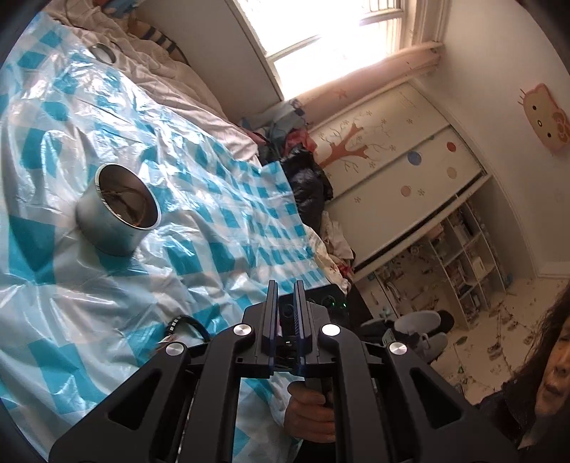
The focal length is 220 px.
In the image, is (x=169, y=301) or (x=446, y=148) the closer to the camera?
(x=169, y=301)

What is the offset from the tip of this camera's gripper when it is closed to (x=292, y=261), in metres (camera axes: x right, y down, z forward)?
(0.034, 0.074, 0.672)

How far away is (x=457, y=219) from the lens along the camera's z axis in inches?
68.15

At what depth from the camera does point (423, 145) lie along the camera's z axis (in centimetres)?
158.8

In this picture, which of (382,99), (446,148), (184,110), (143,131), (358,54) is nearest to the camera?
(143,131)

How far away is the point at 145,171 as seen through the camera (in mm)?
311

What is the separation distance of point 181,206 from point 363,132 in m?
1.869

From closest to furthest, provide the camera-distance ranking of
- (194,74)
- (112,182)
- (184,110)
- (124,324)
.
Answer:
(124,324), (112,182), (184,110), (194,74)

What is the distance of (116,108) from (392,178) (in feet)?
6.122

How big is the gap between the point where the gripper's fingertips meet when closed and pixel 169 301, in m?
0.162

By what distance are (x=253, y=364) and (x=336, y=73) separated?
1716 millimetres

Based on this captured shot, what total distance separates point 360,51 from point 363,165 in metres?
0.986

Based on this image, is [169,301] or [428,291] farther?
[428,291]

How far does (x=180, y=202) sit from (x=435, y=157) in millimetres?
2056

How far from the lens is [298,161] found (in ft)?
3.857

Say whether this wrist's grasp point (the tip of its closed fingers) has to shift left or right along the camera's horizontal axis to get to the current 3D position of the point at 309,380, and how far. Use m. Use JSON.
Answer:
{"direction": "right", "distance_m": 0.027}

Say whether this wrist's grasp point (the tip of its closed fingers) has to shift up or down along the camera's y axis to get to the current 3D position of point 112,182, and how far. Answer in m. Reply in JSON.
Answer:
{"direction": "up", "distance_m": 0.096}

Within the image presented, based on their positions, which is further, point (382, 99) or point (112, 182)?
point (382, 99)

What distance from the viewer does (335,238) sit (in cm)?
143.8

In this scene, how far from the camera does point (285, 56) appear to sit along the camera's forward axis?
1.097m

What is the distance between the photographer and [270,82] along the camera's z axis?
3.798 feet

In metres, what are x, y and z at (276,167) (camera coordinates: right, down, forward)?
(-0.034, -0.312, 1.023)

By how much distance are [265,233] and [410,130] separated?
1.774 meters

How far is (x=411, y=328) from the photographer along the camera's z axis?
1.104 meters

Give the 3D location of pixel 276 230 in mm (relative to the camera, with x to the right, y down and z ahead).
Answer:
(-27, -7, 855)

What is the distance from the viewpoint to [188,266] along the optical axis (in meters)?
0.288

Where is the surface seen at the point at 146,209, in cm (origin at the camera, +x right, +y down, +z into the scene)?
(-17.2, -2.8, 23.8)
